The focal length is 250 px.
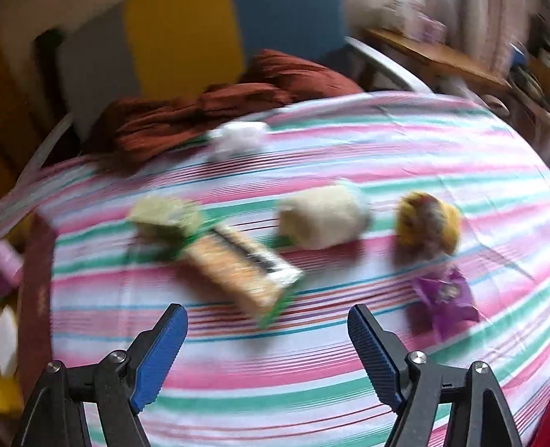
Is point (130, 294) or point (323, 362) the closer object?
point (323, 362)

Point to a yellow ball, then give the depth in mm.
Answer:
[428, 220], 172 mm

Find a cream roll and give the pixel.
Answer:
[323,218]

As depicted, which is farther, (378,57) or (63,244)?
(378,57)

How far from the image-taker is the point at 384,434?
11.4 centimetres

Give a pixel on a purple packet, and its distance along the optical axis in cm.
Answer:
(442, 297), 14.8 cm

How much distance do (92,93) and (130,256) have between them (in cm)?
89.9

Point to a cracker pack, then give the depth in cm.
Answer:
(238, 269), 18.5 cm

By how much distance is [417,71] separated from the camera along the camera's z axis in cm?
60.5

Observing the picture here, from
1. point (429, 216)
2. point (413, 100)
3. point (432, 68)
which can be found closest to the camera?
point (429, 216)

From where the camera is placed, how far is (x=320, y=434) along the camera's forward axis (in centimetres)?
12.2

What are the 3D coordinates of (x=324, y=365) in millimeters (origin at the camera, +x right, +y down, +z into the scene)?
(37, 102, 155)

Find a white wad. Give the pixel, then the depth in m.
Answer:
(236, 136), 0.277 m

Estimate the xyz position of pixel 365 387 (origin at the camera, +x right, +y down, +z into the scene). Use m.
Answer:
(0.067, 0.117, 0.140)

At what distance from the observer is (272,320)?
18.0 cm

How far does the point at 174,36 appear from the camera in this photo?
59.7 cm

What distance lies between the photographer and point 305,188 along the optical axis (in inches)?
10.22

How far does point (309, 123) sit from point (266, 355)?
29.8 centimetres

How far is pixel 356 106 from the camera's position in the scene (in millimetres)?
345

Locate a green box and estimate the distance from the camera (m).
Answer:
[166,214], 0.211 m

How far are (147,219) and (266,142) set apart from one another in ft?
0.585

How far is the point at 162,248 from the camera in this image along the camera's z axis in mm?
225

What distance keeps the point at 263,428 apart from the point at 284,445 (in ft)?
0.067
